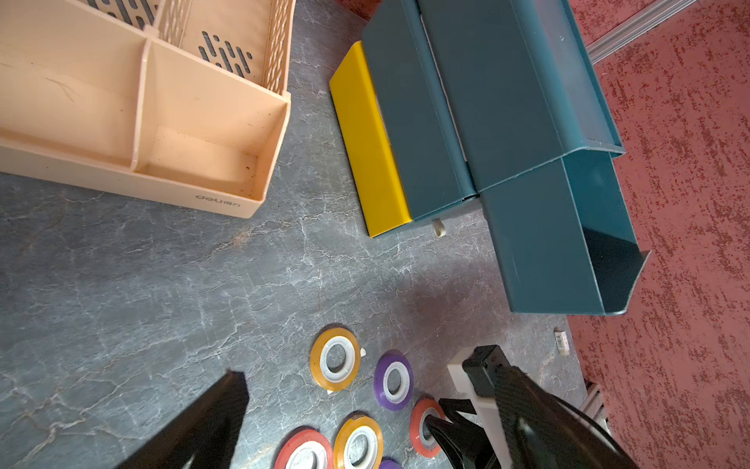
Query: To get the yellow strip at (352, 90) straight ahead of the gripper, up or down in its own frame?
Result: up
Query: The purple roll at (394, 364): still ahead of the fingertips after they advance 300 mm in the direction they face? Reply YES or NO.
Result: NO
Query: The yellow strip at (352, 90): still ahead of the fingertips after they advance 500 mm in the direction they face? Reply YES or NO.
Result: NO
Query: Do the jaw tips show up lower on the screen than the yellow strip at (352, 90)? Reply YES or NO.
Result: YES
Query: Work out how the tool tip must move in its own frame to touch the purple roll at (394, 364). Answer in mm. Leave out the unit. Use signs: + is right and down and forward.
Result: [26, 177, 146]
